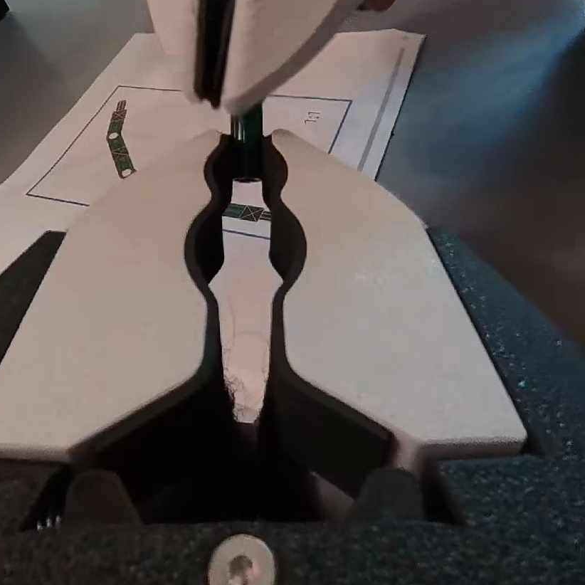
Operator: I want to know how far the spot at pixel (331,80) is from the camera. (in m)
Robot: 0.261 m
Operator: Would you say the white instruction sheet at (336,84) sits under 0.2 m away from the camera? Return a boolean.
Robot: False
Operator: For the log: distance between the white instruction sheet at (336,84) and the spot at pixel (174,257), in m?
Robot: 0.197 m
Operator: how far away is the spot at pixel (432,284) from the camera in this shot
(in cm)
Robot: 8.8 cm
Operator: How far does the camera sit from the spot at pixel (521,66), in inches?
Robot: 9.5 in
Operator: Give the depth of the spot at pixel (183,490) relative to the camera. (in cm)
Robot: 17.1 cm
